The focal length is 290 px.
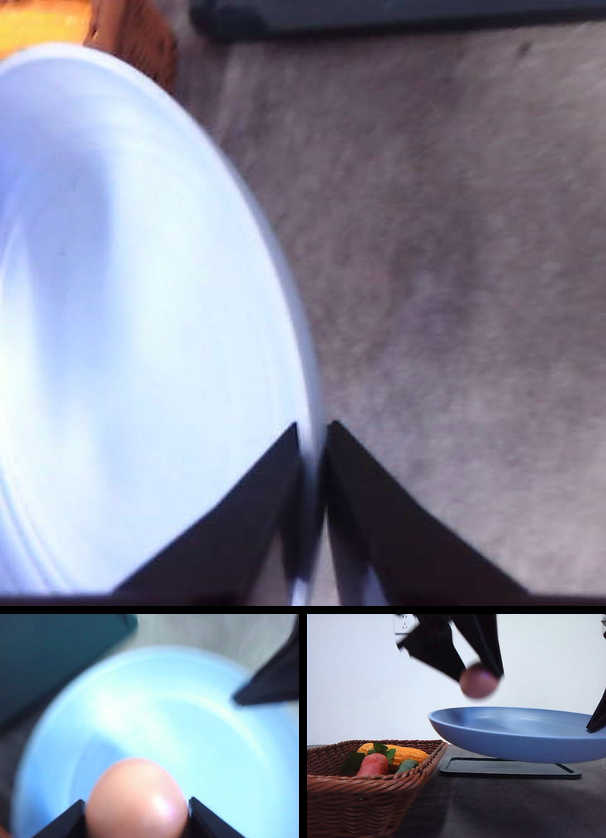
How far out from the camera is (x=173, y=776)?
0.24 m

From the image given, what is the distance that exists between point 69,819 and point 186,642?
295mm

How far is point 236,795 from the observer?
23.9cm

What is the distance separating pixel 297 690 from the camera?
0.605ft

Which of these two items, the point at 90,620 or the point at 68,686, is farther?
the point at 90,620

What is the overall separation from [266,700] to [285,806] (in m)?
0.10

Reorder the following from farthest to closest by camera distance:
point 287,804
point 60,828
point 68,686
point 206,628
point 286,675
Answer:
point 206,628 > point 68,686 > point 287,804 > point 286,675 > point 60,828

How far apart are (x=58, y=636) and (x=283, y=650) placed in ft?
0.77

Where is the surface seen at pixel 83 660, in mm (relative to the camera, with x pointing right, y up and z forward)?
(-71, 71, 317)

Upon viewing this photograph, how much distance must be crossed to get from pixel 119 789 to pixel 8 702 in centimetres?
22.6

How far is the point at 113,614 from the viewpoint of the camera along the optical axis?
348 millimetres

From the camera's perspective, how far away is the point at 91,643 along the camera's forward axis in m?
0.33

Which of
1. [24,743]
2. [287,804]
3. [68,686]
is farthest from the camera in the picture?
[68,686]

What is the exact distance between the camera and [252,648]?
371mm

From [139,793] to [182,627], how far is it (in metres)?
0.30

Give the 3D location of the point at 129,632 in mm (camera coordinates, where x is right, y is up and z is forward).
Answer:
(-23, 108, 343)

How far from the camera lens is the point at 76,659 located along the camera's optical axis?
1.037 ft

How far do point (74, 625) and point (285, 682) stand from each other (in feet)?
0.79

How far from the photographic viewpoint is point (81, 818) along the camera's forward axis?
109mm

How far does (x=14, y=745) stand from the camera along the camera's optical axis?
0.890 feet

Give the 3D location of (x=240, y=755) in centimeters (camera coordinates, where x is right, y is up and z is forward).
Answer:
(7.8, -2.5, 25.5)

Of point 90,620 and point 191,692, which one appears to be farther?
point 90,620

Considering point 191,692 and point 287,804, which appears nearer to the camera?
point 287,804
